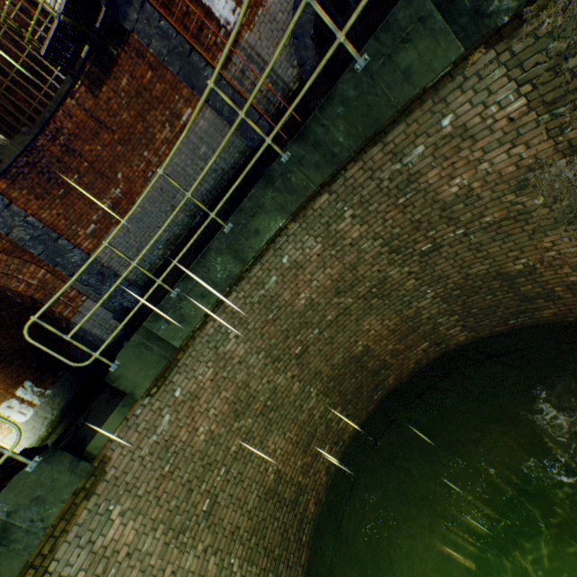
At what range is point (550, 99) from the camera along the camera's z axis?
2.69m

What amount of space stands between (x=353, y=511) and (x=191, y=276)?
240 inches

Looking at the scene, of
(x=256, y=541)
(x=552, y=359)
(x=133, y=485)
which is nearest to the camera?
(x=133, y=485)

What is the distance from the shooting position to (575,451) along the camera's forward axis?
7.04 metres

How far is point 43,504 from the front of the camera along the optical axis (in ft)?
11.6

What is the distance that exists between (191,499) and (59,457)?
215cm

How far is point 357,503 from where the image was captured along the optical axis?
6.38 m

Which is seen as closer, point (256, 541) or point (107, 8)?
point (256, 541)

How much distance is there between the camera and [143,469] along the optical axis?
4.59 m

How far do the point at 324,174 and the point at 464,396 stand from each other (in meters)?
5.94

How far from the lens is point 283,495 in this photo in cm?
568

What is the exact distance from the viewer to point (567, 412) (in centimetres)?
626

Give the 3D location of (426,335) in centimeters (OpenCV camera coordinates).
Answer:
(282, 97, 589)

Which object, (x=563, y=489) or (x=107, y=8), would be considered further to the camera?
(x=563, y=489)

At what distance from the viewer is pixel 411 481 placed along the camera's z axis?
23.2 ft

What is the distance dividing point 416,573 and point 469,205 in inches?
328

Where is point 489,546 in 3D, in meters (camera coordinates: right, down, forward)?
(5.37, 6.89, 7.69)

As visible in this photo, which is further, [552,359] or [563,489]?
[563,489]

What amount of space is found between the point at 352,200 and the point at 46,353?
71.7ft

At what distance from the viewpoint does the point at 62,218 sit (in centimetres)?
724

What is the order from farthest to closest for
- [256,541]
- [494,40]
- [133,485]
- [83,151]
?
[83,151], [256,541], [133,485], [494,40]

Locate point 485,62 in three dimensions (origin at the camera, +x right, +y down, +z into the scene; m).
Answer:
(1.87, -2.15, 2.74)

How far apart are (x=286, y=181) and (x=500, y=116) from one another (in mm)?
2587
